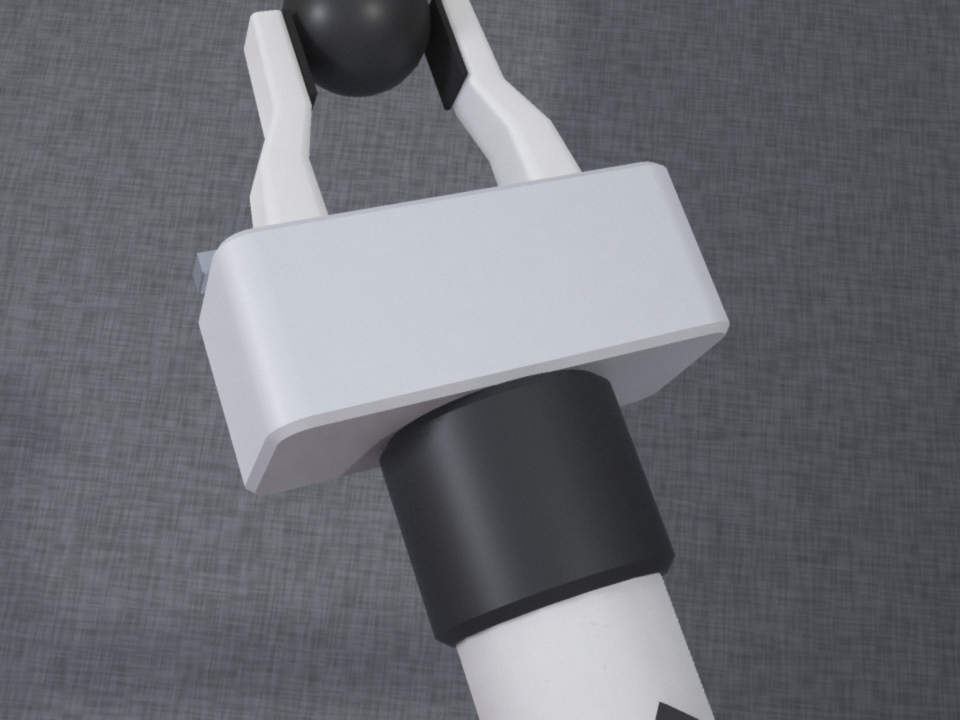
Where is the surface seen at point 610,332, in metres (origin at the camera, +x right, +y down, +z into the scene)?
(0.031, -0.007, 0.299)

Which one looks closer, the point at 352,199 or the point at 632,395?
the point at 632,395

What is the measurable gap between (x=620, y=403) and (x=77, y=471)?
98.4 cm

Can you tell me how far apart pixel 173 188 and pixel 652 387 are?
1.075m

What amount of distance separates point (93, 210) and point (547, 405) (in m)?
1.138

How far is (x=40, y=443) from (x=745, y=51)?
86.7 centimetres

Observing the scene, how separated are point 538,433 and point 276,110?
0.110 metres

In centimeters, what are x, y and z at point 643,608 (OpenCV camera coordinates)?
(3.7, 5.6, 28.1)

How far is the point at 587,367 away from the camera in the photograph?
0.301m

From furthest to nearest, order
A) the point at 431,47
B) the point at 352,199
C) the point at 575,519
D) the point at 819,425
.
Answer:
the point at 352,199 > the point at 819,425 > the point at 431,47 > the point at 575,519

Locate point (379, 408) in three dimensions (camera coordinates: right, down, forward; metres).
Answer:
(-0.022, 0.011, 0.277)

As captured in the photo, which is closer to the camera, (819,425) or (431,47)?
(431,47)

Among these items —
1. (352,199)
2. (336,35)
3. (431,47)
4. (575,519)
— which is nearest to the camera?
(575,519)

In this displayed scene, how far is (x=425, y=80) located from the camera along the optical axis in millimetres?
1384

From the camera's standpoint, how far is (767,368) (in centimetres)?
127.2

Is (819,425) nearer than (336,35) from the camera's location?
No

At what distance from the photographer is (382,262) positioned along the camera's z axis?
288 mm

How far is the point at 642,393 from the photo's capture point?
35.0 cm

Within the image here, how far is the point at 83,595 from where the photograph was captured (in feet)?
3.897

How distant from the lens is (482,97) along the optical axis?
0.339 metres

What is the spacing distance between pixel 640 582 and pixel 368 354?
81mm

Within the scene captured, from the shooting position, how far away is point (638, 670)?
0.274 metres

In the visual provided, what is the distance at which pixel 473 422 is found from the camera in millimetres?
283
